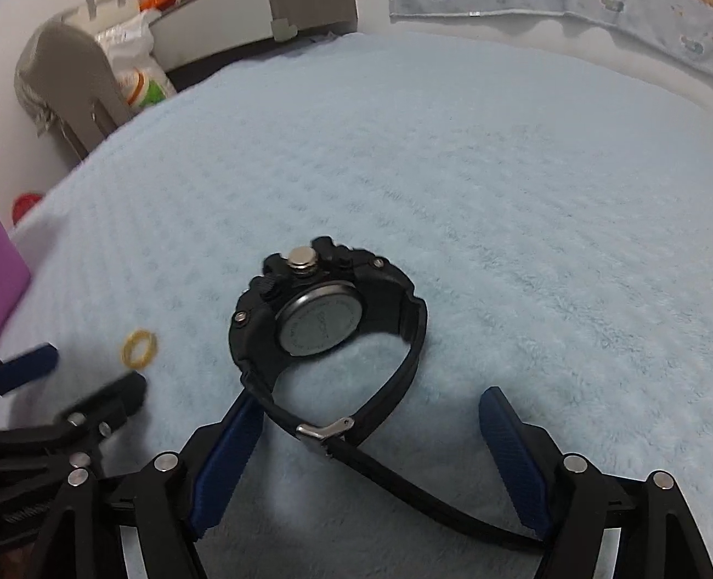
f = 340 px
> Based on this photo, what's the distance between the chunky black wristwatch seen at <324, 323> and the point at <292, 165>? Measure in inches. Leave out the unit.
6.4
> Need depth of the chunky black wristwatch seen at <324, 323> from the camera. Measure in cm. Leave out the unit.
11.4
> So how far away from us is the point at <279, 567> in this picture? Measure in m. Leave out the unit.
0.077
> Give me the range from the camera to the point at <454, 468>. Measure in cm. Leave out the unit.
9.3
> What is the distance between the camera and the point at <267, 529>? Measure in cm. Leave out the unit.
8.6
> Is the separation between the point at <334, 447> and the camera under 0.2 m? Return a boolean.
true
